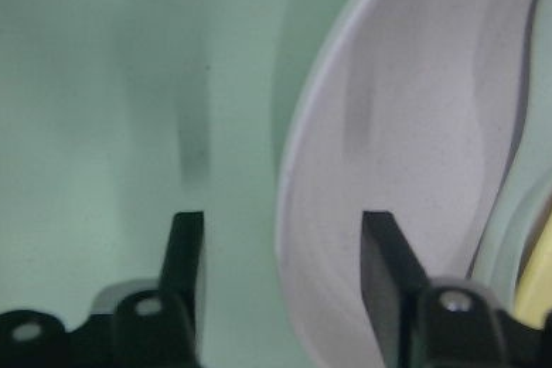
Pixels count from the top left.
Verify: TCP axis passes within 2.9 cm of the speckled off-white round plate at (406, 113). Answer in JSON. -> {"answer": false}
